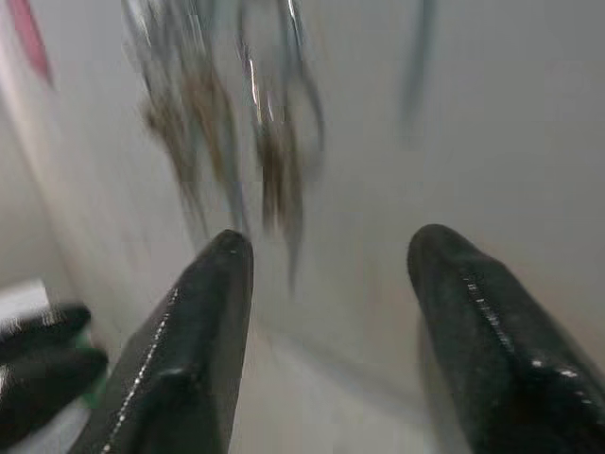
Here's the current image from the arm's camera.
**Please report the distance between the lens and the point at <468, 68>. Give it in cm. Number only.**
8.1

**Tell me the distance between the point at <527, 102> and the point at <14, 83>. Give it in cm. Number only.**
109.6

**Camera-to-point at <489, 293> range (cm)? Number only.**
7.0

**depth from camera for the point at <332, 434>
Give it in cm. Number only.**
18.2

